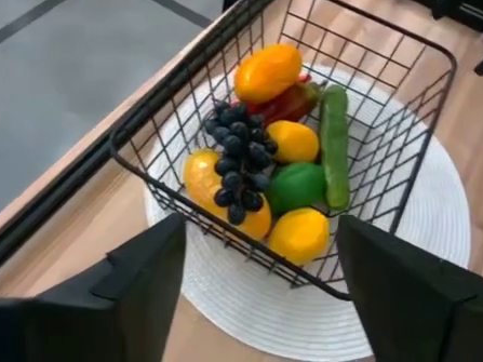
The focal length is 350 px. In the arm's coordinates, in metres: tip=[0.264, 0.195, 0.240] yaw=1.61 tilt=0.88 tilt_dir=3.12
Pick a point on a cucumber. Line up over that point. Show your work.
Cucumber: pixel (334, 98)
Spot straight below the gripper: (228, 326)
Offset right in the picture ≈ 0.124 m
Offset up in the picture ≈ 0.250 m
Picture right, in the arm's axes = (cos(yaw), sin(yaw)) = (cos(1.61), sin(1.61)) = (-0.039, 0.999)
Picture up, in the arm's axes = (-sin(yaw), cos(yaw)) = (-0.999, -0.039)
Move = offset right · picture right + offset up · picture up = 0.124 · (-0.039, 0.999) + 0.250 · (-0.999, -0.039) = (-0.255, 0.114) m
New position = tip + move = (0.264, 0.195) + (-0.255, 0.114) = (0.009, 0.309) m
Distance to move = √((-0.255)² + 0.114²) = 0.279 m
Lined up before moving (within 0.02 m)? 0.279 ≥ 0.02, so no
